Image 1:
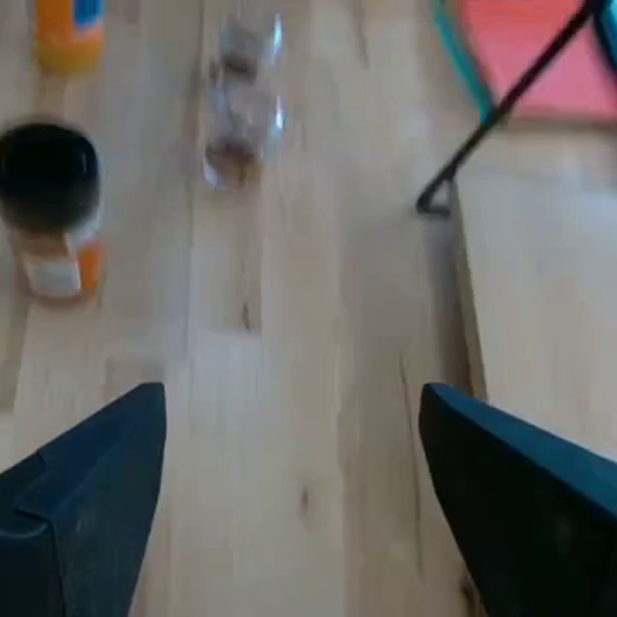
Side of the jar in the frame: left.
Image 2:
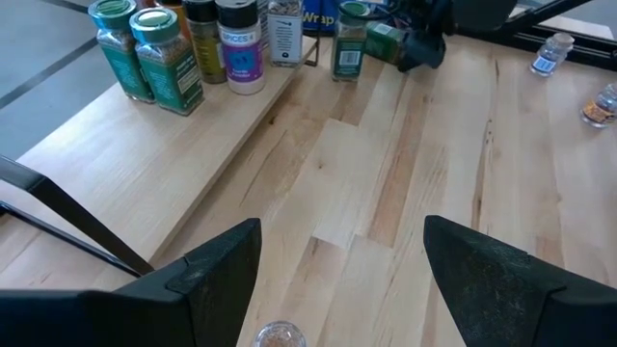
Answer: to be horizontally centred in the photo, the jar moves right.
